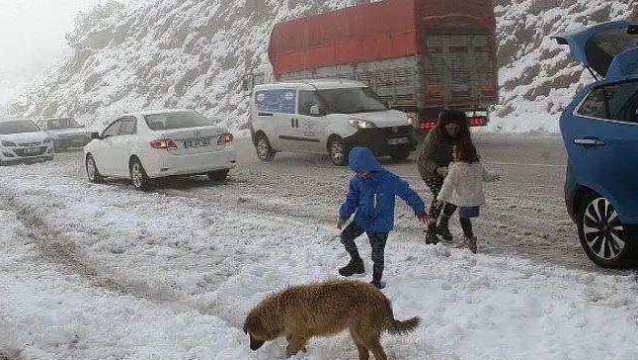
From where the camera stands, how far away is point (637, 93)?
5.97 metres

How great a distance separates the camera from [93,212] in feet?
33.8

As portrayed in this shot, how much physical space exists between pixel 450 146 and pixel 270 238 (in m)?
2.32

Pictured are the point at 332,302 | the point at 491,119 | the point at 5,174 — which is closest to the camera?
the point at 332,302

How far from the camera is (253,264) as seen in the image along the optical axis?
6.82 meters

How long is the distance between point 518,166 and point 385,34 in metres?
6.37

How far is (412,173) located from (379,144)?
62.5 inches

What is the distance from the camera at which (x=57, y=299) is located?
19.4 ft

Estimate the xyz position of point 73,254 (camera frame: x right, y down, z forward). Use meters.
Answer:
(-2.89, 0.88, 7.75)

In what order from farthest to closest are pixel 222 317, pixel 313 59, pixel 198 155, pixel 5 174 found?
1. pixel 313 59
2. pixel 5 174
3. pixel 198 155
4. pixel 222 317

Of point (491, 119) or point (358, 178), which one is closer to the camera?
point (358, 178)

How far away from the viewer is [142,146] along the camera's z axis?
12533 mm

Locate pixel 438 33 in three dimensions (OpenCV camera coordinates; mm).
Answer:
(3063, -3782, 17444)

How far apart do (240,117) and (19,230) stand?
28476mm

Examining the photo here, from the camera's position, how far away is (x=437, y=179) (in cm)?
760

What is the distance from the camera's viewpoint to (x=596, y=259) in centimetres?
632

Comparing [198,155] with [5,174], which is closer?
[198,155]

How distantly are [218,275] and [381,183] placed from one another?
1.88 m

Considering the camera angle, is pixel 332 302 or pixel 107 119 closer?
pixel 332 302

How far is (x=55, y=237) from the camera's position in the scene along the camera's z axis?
8708 millimetres

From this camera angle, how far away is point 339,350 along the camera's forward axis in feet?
15.4

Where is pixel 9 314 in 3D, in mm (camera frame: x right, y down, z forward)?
(-2630, 1137, 5576)

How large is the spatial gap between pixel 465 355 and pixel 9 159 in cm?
1930
